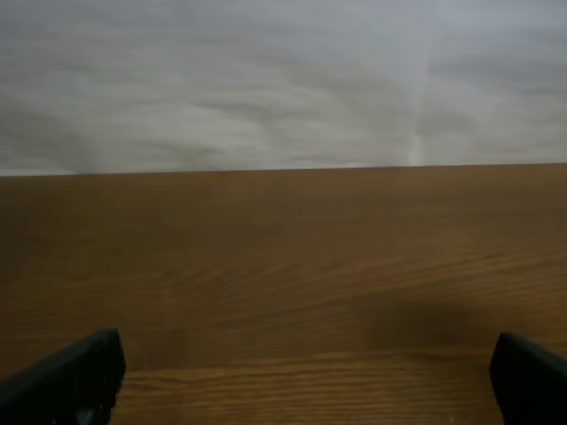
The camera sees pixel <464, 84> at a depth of 0.603 m.
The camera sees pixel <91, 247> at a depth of 0.457 m.
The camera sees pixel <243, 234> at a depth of 0.476 m.
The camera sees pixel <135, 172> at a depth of 0.649 m.
